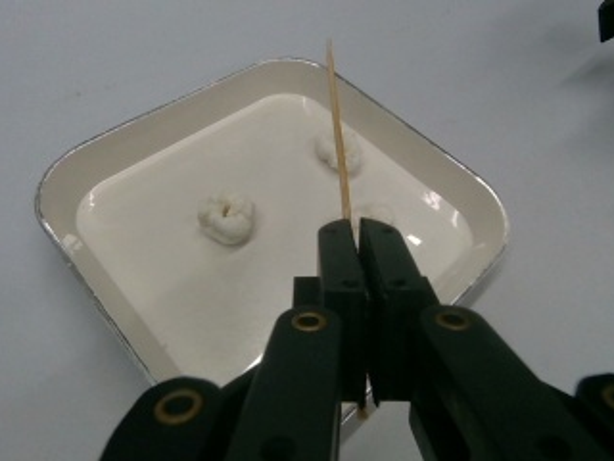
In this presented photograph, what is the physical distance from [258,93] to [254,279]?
0.11 metres

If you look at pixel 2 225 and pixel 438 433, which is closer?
pixel 438 433

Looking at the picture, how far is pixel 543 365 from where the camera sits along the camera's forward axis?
0.16m

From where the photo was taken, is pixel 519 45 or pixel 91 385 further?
pixel 519 45

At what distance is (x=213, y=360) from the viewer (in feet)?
0.48

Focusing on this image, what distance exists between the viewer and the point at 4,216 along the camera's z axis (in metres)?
0.17

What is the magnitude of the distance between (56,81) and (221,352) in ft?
0.58

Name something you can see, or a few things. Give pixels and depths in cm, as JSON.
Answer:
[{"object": "thin wooden stick", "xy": [338, 135], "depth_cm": 20.2}, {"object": "white square tray", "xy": [56, 193], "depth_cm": 16.7}]

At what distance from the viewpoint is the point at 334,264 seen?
0.09m

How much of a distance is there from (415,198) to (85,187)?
0.480ft

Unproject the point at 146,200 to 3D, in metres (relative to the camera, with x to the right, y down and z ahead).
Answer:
(-0.070, -0.013, 0.182)

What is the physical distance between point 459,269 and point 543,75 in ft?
0.55

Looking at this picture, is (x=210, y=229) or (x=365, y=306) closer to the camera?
(x=365, y=306)

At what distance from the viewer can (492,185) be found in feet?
0.68

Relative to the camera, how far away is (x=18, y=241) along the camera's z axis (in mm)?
169

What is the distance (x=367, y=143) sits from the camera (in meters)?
0.21

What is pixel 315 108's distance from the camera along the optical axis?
22.3 cm

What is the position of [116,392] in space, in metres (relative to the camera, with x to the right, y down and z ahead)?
(-0.064, 0.055, 0.140)
